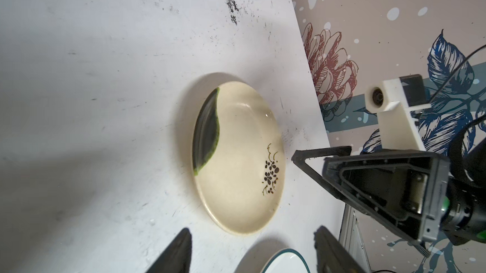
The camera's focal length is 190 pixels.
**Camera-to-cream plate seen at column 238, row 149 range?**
217mm.

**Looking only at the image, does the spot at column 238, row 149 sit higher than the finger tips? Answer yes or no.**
Yes.

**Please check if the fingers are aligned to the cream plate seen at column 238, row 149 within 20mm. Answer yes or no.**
no

